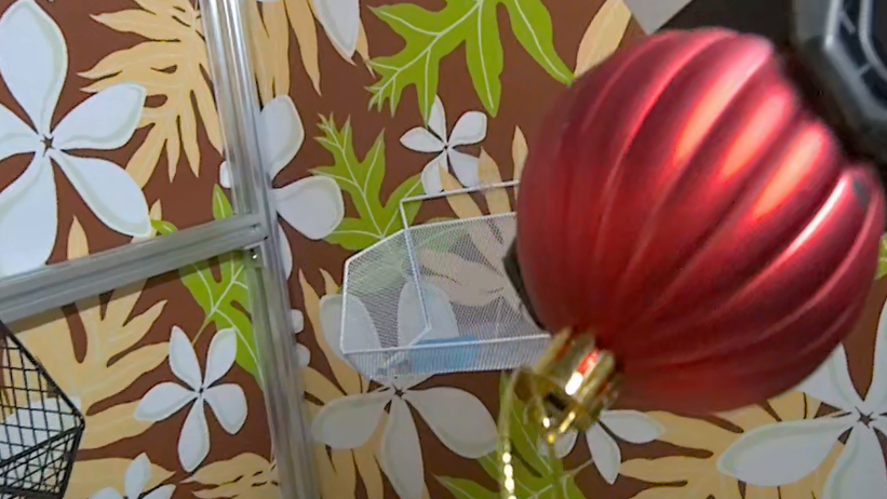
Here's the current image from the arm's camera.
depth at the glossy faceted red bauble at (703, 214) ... 9.3 centimeters
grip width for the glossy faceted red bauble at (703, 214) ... 4.4 centimeters
